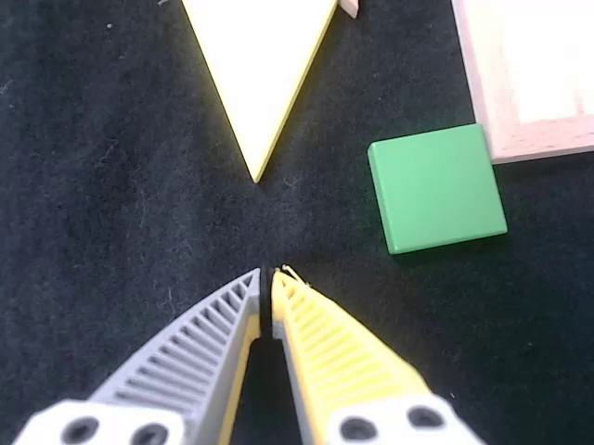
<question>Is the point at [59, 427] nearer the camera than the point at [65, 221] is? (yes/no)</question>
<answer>yes</answer>
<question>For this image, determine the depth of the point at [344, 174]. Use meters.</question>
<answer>approximately 0.136 m</answer>
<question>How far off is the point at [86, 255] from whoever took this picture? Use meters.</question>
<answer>approximately 0.136 m</answer>
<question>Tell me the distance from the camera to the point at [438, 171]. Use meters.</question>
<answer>approximately 0.126 m</answer>
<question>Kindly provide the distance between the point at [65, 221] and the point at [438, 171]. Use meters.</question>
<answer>approximately 0.118 m</answer>
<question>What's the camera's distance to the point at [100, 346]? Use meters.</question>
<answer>approximately 0.132 m</answer>
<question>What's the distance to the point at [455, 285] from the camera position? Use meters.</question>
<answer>approximately 0.130 m</answer>
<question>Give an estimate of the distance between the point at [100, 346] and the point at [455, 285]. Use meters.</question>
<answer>approximately 0.111 m</answer>
